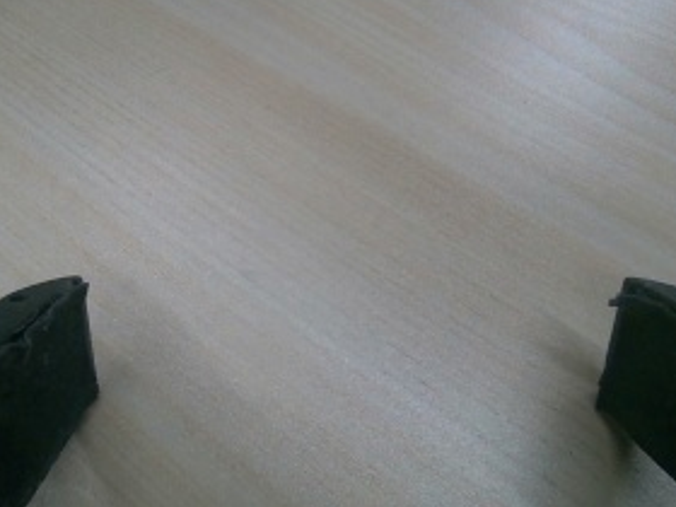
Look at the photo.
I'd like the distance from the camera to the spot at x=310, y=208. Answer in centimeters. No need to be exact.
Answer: Measured from the camera, the spot at x=310, y=208 is 11 cm away.
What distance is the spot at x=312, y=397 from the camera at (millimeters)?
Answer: The estimated depth of the spot at x=312, y=397 from the camera is 95 mm.
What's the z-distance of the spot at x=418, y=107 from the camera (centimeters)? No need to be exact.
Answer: The spot at x=418, y=107 sits 13 cm from the camera.
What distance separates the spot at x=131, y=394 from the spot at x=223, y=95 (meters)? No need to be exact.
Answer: The 3D distance between the spot at x=131, y=394 and the spot at x=223, y=95 comes to 0.07 m.
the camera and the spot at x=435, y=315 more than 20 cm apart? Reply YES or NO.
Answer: NO
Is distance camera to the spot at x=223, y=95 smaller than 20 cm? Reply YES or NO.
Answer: YES
